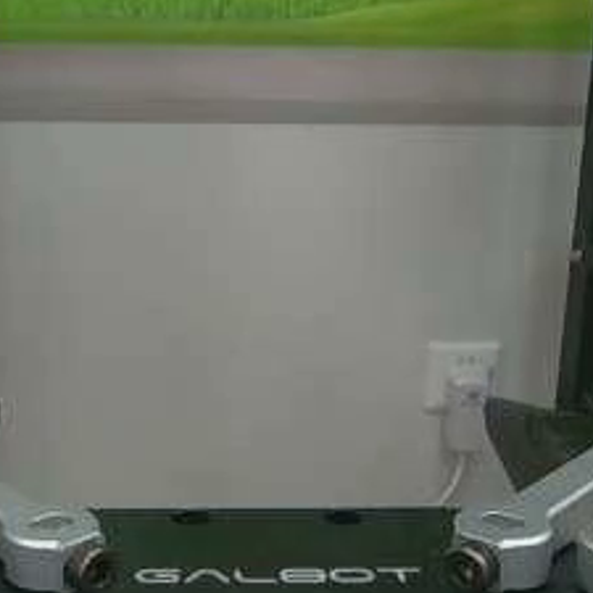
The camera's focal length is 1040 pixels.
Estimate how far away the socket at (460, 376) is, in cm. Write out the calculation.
True size ≈ 7.9 cm
Edge pixels: (425, 376), (494, 376)
Size in the image = 494 - 425 = 69 px
Depth = focal length * true size / size in the image = 1040 * 7.9 / 69 = 119.1 cm
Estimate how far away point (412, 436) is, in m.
1.224
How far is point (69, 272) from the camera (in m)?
1.154
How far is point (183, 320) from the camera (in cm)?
117.5
